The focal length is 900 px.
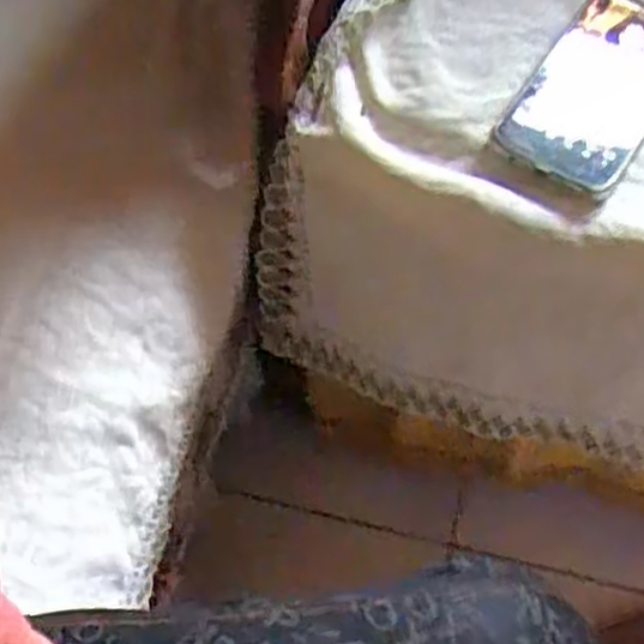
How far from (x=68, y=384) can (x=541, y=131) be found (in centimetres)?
31.6

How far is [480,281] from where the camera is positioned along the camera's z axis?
56.6 cm

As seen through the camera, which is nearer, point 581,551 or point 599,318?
point 599,318

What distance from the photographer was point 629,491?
2.381 feet

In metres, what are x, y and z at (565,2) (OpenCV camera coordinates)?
(0.163, -0.213, 0.612)

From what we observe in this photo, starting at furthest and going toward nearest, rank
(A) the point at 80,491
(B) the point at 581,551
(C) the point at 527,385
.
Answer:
1. (B) the point at 581,551
2. (C) the point at 527,385
3. (A) the point at 80,491

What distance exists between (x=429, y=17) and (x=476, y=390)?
24.2cm

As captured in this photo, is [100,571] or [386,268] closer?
[100,571]

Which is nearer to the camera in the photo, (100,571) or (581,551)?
(100,571)

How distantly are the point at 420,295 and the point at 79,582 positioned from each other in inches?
10.88

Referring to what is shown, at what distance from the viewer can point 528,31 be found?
59.3 centimetres

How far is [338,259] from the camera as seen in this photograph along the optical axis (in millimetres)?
607

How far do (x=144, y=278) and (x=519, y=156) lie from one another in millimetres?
240

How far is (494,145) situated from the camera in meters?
0.542

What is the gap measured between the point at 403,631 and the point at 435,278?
26.5 centimetres

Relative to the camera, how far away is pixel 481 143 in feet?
1.841

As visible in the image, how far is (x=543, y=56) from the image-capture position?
1.944 feet

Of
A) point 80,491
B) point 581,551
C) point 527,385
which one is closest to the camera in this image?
point 80,491

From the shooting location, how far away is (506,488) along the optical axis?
0.761 meters

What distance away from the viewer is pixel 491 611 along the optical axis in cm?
38.3

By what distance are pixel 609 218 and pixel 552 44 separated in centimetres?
14.3

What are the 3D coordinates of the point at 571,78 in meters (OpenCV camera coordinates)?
(0.159, -0.154, 0.576)

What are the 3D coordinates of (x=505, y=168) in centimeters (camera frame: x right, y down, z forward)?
(11.0, -9.1, 53.9)
